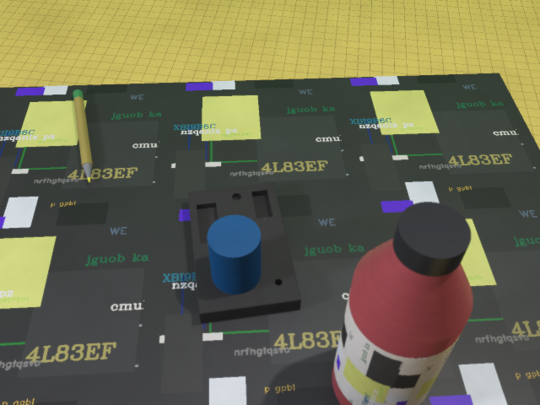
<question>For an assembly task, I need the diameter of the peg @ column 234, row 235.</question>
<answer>About 3.3 cm.</answer>
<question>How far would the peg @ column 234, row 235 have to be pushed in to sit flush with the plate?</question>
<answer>About 4.2 cm.</answer>
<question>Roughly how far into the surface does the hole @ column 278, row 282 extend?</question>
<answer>About 0.7 cm.</answer>
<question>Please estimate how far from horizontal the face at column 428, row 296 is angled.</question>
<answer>About 63 degrees.</answer>
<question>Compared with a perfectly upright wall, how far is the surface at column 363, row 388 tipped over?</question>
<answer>About 0 degrees.</answer>
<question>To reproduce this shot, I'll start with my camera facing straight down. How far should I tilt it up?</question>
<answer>About 41 degrees.</answer>
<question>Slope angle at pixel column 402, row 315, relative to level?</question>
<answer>About 63 degrees.</answer>
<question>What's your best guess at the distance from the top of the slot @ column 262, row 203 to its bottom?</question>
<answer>About 0.6 cm.</answer>
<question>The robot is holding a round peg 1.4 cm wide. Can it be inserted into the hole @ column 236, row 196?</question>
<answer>No.</answer>
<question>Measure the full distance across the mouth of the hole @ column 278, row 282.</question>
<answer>About 0.5 cm.</answer>
